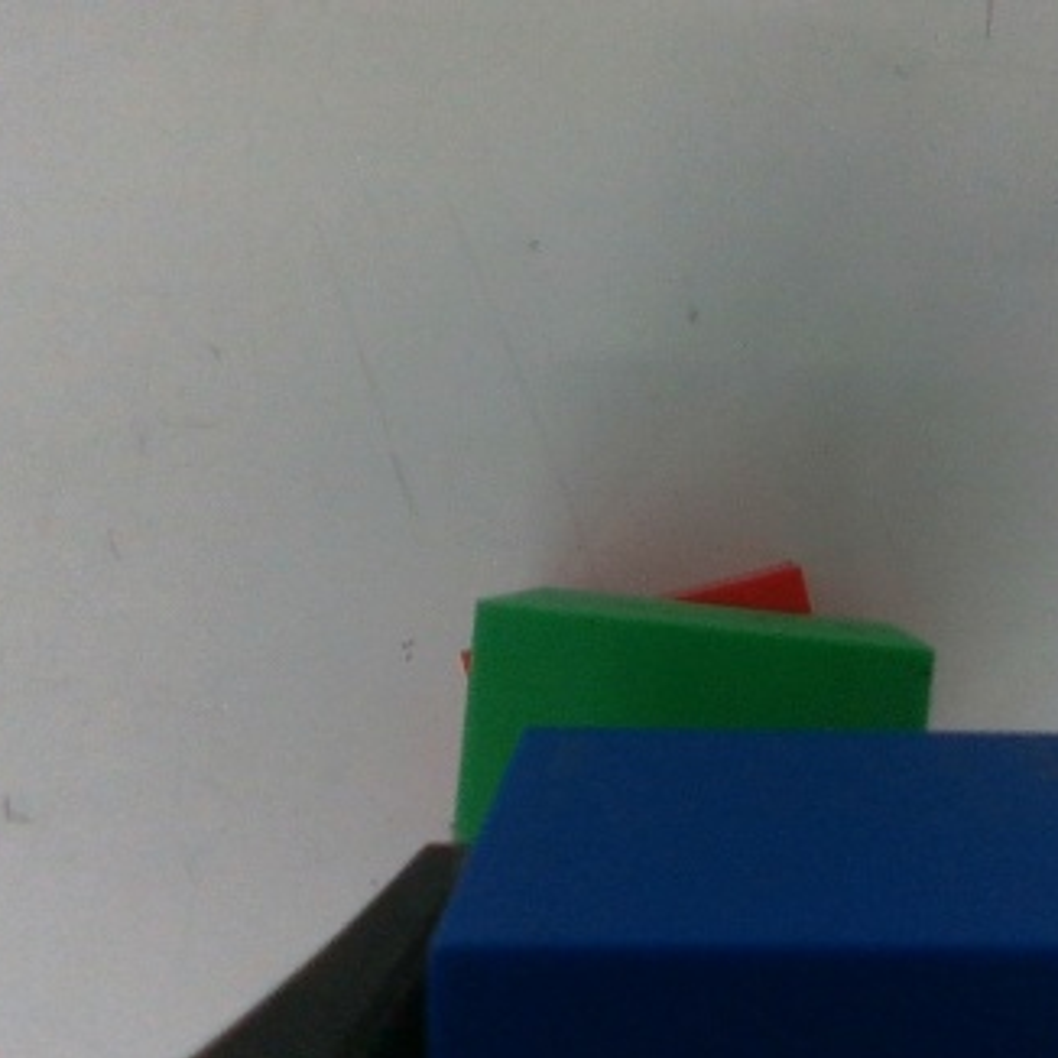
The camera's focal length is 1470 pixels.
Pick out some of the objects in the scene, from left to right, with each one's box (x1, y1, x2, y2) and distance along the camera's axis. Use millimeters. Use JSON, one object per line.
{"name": "green block", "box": [454, 587, 935, 841], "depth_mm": 188}
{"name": "red block", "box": [672, 561, 811, 613], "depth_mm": 261}

